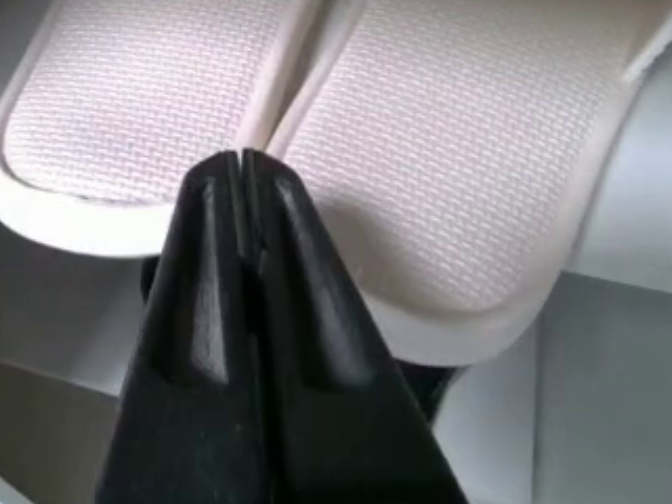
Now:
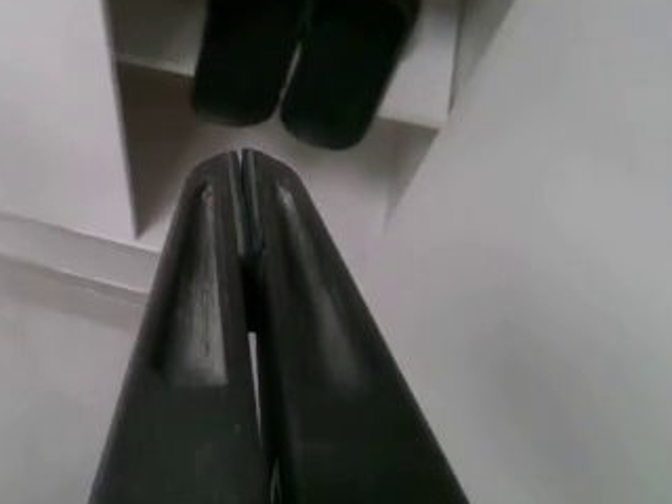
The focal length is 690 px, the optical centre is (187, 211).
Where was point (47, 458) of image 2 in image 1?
out of view
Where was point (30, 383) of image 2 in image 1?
out of view
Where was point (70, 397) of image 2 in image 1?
out of view
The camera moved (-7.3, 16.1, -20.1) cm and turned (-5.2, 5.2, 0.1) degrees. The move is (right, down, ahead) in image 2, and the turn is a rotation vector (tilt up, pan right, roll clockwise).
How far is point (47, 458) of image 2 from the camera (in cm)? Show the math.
Same point in image 1: out of view, so can't triangulate
Estimated depth ≈ 78.0 cm
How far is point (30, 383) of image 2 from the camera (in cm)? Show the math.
Same point in image 1: out of view, so can't triangulate
Estimated depth ≈ 82.5 cm
